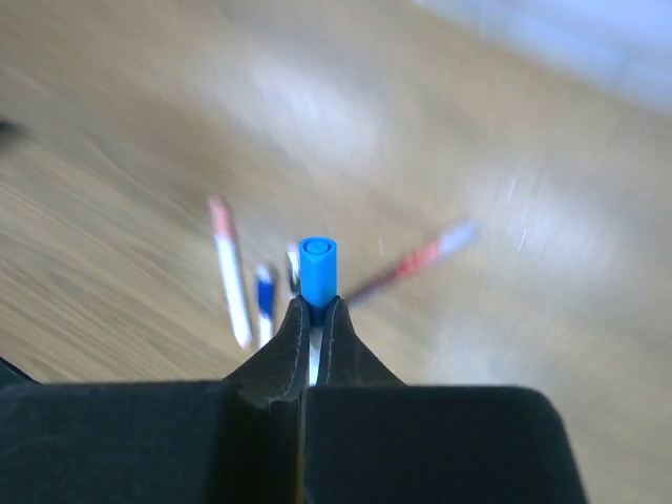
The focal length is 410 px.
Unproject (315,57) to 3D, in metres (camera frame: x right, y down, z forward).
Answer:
(-0.017, -0.145, 0.302)

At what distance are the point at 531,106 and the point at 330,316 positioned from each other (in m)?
0.239

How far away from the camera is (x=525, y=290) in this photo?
0.990ft

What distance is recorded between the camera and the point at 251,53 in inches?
12.20

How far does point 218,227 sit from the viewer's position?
330mm

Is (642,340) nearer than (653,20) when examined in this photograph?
No

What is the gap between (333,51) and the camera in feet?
0.981

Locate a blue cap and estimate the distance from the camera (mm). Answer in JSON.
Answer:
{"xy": [318, 268], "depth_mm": 129}

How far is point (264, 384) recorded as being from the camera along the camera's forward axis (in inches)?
2.99

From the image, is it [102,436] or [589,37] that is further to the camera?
[589,37]

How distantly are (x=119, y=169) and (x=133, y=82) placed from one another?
2.84 inches

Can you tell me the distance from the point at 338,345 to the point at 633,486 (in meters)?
0.346

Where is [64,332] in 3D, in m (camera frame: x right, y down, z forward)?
(-0.260, 0.074, 0.387)

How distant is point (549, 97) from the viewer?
0.912 feet

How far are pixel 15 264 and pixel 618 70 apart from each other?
1.704ft

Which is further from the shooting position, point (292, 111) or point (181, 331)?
point (181, 331)

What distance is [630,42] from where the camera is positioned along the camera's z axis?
0.264 metres

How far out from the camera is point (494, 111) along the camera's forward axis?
0.286m
